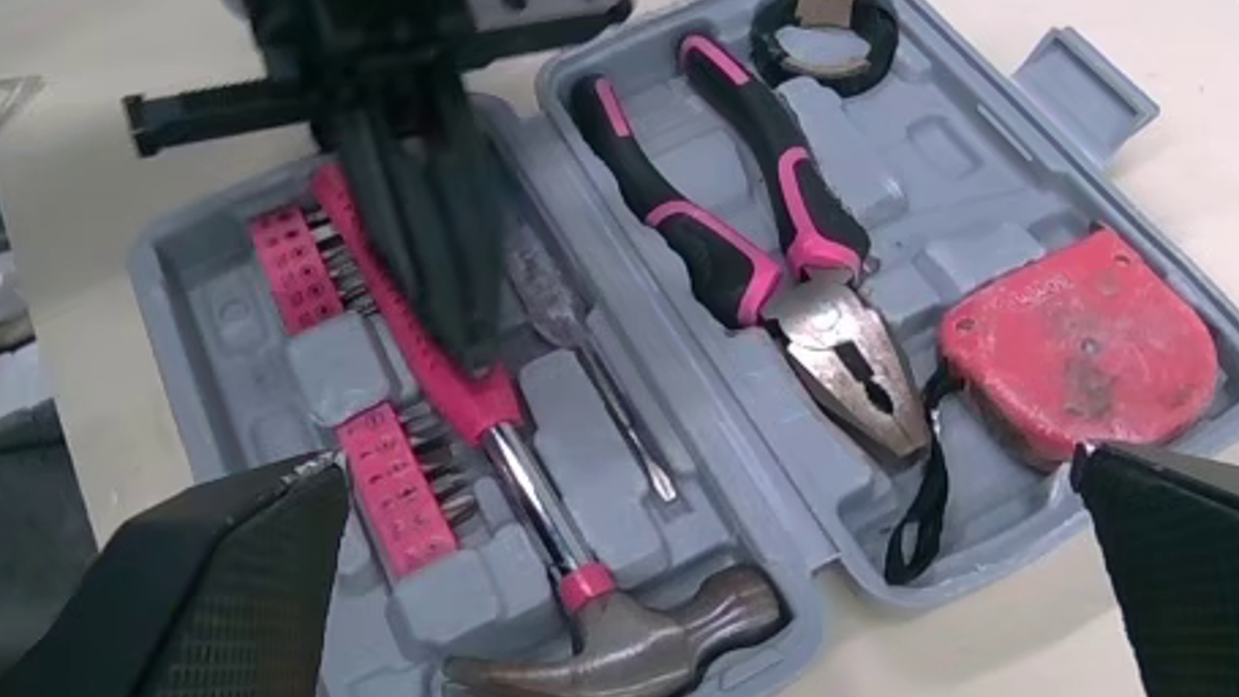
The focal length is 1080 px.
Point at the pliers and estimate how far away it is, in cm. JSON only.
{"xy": [837, 344], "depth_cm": 26.7}
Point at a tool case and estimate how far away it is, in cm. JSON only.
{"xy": [970, 172], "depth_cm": 29.7}
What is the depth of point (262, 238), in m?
0.304
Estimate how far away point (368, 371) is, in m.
0.275
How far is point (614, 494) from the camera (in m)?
0.253
